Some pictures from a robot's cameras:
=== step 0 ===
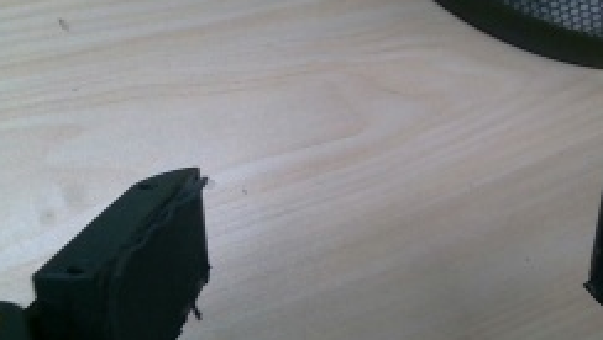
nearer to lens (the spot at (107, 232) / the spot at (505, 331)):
The spot at (107, 232).
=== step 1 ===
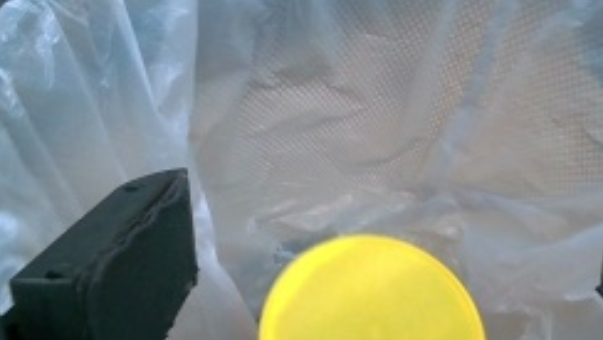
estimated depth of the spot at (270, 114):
276 mm.
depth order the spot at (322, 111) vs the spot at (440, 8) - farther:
The spot at (322, 111).
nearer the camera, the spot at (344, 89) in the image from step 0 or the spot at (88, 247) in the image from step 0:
The spot at (88, 247) in the image from step 0.
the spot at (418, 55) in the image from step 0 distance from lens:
197 mm.
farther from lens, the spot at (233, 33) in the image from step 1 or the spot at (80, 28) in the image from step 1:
The spot at (233, 33) in the image from step 1.
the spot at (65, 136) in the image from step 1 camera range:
170 mm.
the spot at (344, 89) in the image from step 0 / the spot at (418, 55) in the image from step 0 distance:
33 mm.
